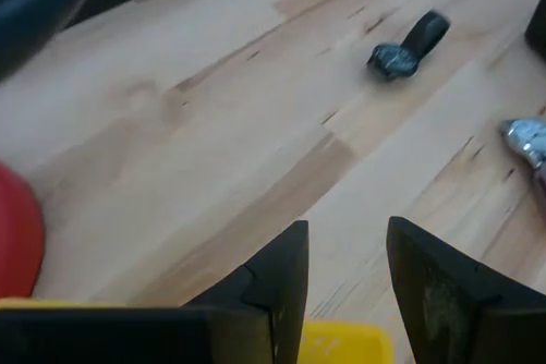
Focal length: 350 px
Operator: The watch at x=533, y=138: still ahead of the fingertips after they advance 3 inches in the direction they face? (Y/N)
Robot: Y
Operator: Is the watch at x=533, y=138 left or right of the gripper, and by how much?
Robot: right by 141 millimeters
